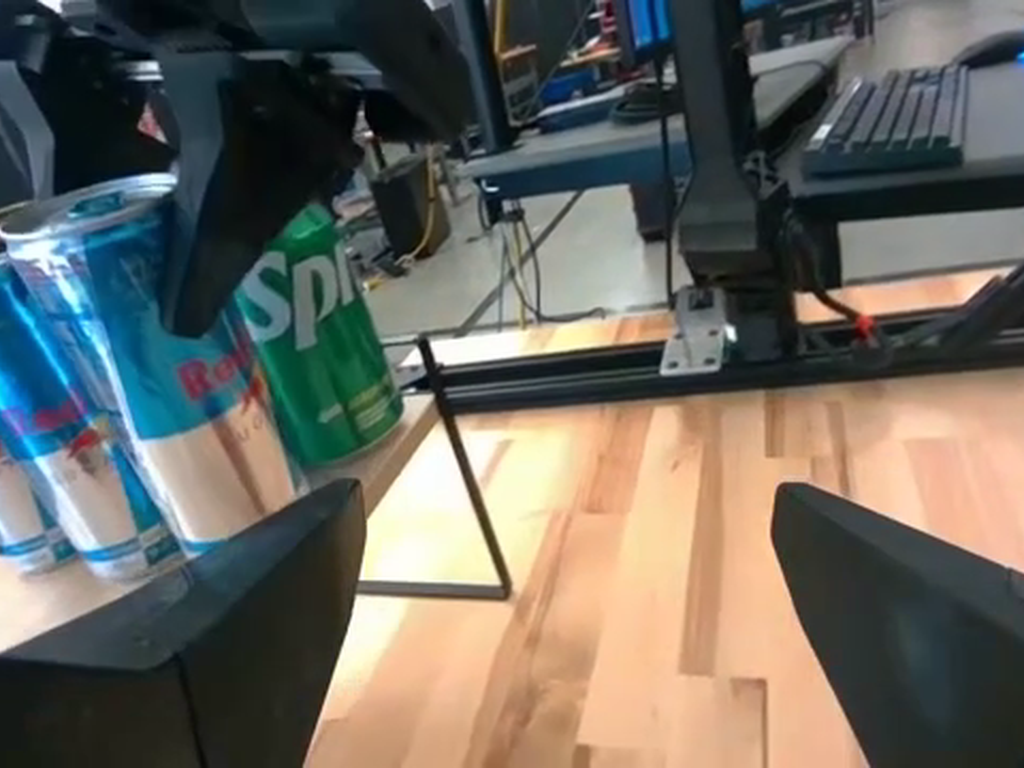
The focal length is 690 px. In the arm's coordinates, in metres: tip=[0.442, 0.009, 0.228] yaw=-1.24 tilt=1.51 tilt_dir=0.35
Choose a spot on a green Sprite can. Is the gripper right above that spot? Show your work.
Green Sprite can: pixel (321, 340)
Spot straight below the gripper: below the image
Gap right in the image: about -0.099 m
Gap up in the image: about 0.189 m
Image right, in the arm's axes = (cos(yaw), sin(yaw)) = (cos(-1.24), sin(-1.24)) = (0.325, -0.946)
Image up, in the arm's axes = (-sin(yaw), cos(yaw)) = (0.946, 0.325)
Move = gap right * image right + gap up * image up = -0.099 * (0.325, -0.946) + 0.189 * (0.946, 0.325) = (0.147, 0.155) m
Target = tip + move = (0.442, 0.009) + (0.147, 0.155) = (0.589, 0.164) m
Length of the move = sqrt(0.147^2 + 0.155^2) = 0.214 m
Lined up (within 0.02 m)? 0.214 >= 0.02, so no
